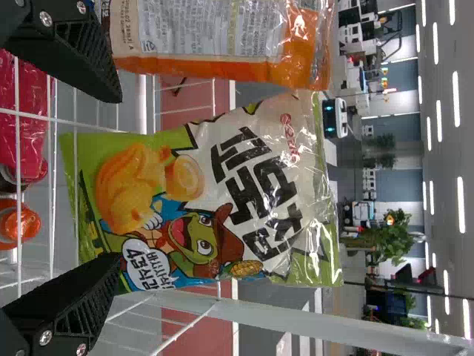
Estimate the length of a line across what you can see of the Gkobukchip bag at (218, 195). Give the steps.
Physical size ≈ 22.3 cm
Opposite edges: (76, 207), (329, 187)
Apparent size = √((329 - 76)² + (207 - 187)²) = 254 px
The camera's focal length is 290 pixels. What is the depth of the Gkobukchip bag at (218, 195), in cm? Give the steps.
Depth = focal length × physical size / apparent size = 290 × 22.3 / 254 = 25.5 cm
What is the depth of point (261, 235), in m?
0.228
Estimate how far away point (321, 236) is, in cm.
23.8
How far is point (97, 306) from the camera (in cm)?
12.0
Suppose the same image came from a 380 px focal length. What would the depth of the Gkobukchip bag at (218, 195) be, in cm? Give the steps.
Depth = focal length × physical size / apparent size = 380 × 22.3 / 254 = 33.4 cm
